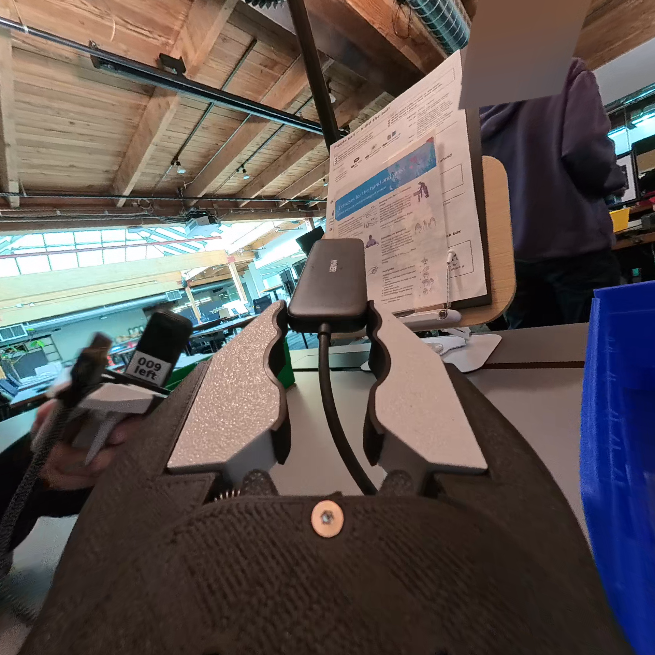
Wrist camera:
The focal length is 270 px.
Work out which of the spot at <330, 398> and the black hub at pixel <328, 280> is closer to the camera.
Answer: Going with the spot at <330, 398>.
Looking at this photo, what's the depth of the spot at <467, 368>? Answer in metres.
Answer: About 0.409 meters from the camera.
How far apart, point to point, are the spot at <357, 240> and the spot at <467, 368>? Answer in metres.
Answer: Roughly 0.312 meters in a straight line.
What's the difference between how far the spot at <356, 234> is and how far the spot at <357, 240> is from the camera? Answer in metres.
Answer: Estimated 0.319 meters.
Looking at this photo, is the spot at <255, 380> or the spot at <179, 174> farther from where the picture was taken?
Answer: Looks like the spot at <179, 174>.
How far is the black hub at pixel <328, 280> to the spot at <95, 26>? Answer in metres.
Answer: Somewhere around 3.738 meters.
